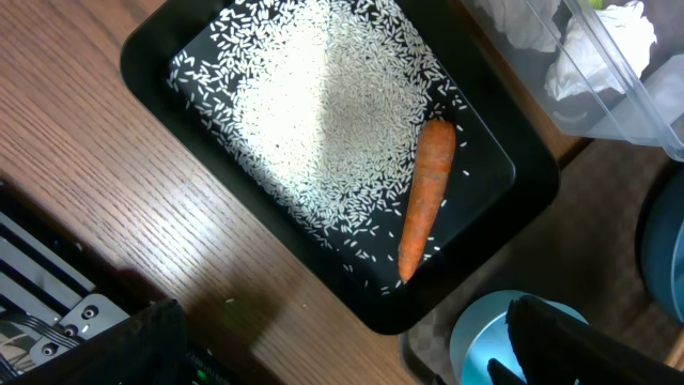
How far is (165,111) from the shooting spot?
9.32 inches

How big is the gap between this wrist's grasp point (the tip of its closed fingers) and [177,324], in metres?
0.044

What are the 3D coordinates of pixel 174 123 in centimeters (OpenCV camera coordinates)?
(-11.7, -4.8, 23.7)

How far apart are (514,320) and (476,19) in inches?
9.66

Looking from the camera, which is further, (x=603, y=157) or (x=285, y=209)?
(x=603, y=157)

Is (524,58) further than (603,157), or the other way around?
(603,157)

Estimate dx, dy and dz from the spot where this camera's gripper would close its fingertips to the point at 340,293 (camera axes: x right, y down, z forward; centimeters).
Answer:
(-0.2, 4.3, 16.9)

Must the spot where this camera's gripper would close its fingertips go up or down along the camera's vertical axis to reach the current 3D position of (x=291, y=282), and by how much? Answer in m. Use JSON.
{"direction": "down", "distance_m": 0.040}

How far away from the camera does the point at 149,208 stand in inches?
10.24

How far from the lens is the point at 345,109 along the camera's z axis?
0.263 metres

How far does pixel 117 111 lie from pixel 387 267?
237mm

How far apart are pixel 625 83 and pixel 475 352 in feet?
0.674

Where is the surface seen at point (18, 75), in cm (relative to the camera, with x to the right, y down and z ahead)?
(-22.0, -8.0, 23.3)

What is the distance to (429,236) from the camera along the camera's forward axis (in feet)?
0.964

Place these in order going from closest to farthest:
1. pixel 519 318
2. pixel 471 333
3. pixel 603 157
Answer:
pixel 519 318 < pixel 471 333 < pixel 603 157

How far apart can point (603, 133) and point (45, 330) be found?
1.372 feet

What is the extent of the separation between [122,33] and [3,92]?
0.089 metres

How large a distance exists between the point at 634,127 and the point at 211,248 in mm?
305

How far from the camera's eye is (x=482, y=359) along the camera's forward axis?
267 mm

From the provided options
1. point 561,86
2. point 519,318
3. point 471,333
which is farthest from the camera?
point 471,333

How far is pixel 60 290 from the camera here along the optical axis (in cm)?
24.0

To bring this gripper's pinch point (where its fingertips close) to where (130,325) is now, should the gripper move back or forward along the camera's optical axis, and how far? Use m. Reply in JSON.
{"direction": "back", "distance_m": 0.020}

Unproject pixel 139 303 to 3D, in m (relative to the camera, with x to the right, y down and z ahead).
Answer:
(-0.160, 0.086, 0.269)

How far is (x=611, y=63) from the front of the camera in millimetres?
187

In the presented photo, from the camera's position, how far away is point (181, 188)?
261mm

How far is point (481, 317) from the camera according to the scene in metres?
0.281
